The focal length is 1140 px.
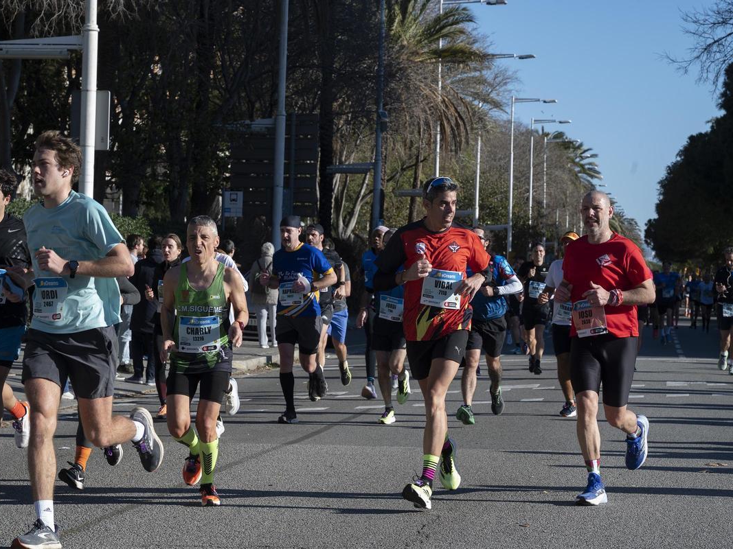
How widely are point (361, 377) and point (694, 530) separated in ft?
34.3

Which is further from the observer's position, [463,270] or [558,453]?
[558,453]

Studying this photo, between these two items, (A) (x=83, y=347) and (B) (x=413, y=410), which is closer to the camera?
(A) (x=83, y=347)

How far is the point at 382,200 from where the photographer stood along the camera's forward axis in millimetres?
32403

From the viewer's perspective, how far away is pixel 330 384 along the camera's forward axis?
1538 centimetres

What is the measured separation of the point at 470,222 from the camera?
6018 centimetres

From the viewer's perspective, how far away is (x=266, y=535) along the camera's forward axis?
20.1 ft

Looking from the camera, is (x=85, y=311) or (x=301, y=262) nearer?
(x=85, y=311)

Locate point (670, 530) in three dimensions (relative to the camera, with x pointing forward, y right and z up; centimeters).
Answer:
(643, 172, -145)

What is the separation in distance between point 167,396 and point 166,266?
4.81 metres

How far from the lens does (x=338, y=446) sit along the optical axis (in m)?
9.43

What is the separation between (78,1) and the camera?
1952cm

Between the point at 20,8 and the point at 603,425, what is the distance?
13819 millimetres

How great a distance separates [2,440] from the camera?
9.49 meters

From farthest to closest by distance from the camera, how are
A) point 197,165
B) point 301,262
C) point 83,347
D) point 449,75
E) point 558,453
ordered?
point 449,75 → point 197,165 → point 301,262 → point 558,453 → point 83,347

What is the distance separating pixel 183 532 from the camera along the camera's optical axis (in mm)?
6158

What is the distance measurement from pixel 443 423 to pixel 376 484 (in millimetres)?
888

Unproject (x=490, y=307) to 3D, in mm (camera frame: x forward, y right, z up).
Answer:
(11789, 1283, -344)

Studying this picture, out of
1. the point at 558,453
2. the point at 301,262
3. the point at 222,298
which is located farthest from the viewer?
the point at 301,262

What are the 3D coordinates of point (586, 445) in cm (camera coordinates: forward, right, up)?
(719, 139, -108)

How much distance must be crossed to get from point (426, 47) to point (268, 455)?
103 feet

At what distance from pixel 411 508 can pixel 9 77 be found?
756 inches

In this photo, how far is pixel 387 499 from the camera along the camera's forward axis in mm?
7210
